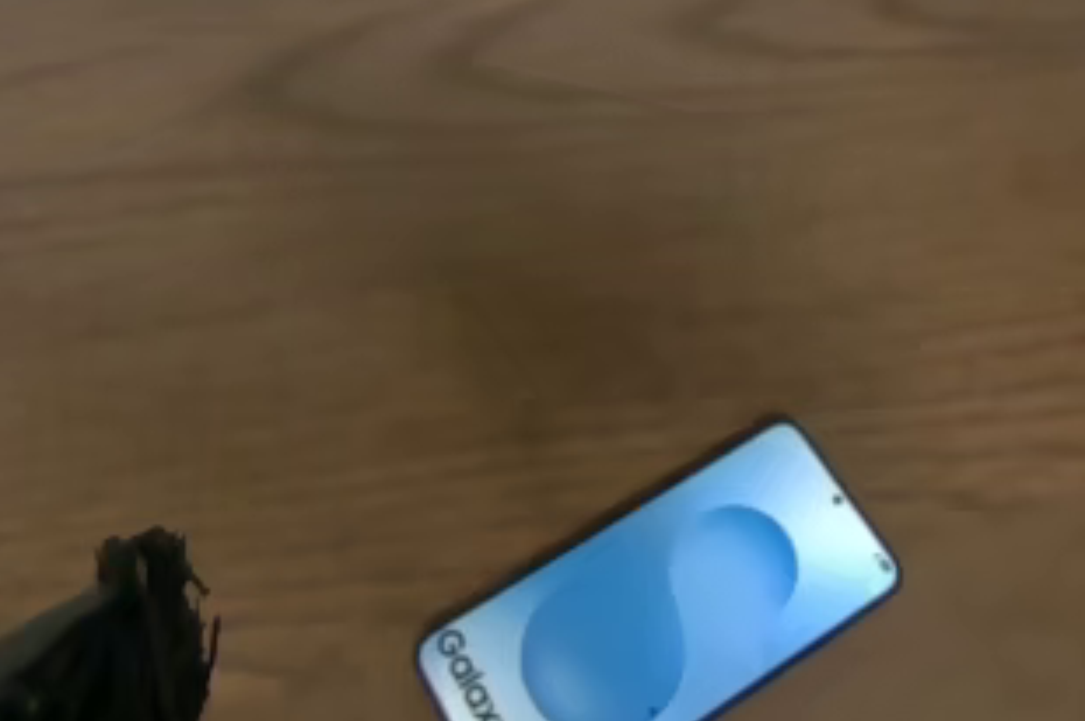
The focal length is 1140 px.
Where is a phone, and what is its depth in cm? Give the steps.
Location: (593, 663)
Edges: (593, 537), (711, 714)
Apparent size = √((711 - 593)² + (714 - 537)²) = 213 px
True size ≈ 7.1 cm
Distance = focal length × true size / apparent size = 1140 × 7.1 / 213 = 38.0 cm
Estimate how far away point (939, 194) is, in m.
0.49
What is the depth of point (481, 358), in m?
0.44
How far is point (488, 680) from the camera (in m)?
0.38
